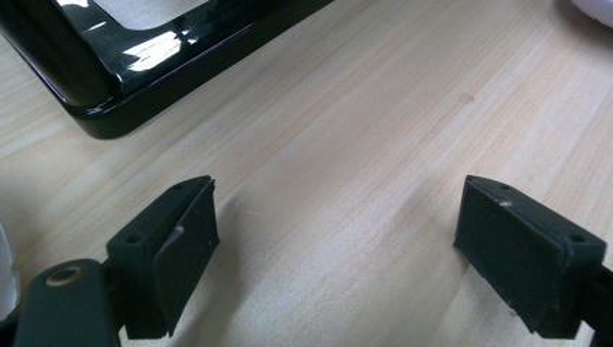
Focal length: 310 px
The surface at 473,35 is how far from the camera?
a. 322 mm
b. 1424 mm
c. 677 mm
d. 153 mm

d

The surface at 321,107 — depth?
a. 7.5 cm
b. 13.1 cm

b

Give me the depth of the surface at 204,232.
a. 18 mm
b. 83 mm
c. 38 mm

b

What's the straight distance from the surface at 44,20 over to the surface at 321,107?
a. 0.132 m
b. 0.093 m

b

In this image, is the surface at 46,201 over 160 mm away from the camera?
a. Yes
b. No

b

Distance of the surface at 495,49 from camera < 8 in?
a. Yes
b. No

a

